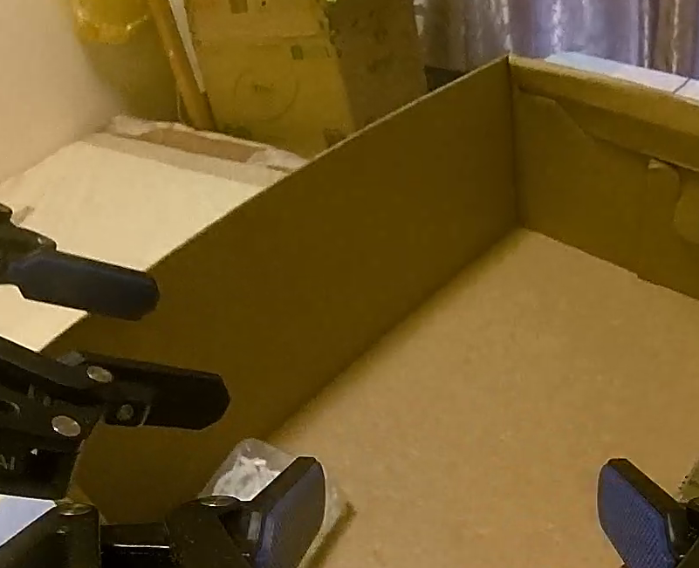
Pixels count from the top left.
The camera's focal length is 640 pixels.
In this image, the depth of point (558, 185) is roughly 40 centimeters.
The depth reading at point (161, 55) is 142 centimeters.
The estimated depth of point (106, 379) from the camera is 16 centimeters.
